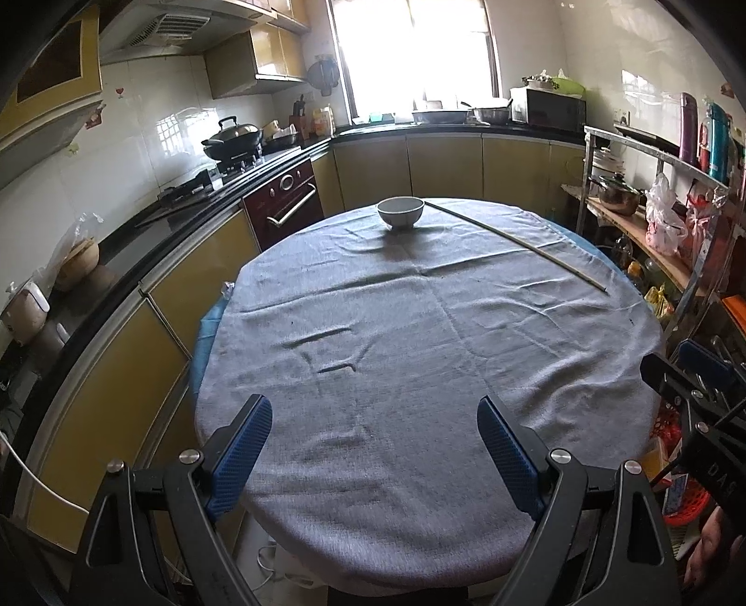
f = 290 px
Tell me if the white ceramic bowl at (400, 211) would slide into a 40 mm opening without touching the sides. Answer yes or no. No.
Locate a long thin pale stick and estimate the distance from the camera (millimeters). (517, 242), 553 mm
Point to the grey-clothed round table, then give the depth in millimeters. (419, 372), 351 mm
